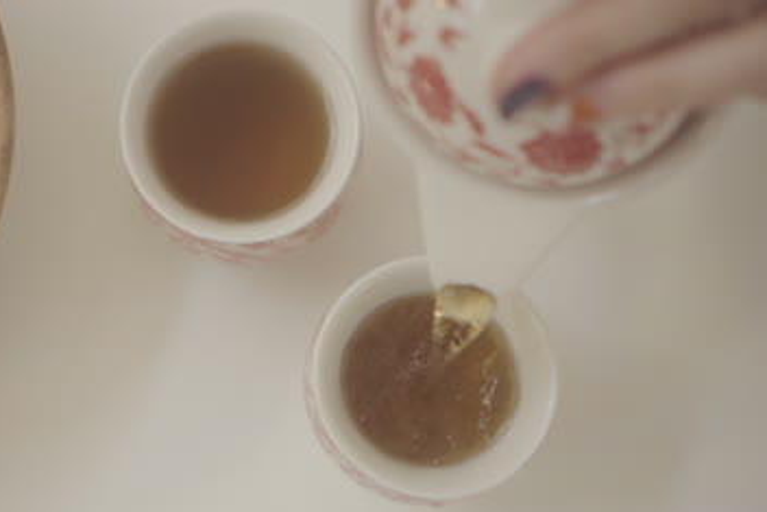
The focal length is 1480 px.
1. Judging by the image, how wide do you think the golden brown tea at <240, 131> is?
Around 0.054 m, I'd say.
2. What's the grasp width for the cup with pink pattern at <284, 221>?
Close to 0.074 m.
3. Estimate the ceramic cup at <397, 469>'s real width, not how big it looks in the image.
Around 0.071 m, I'd say.
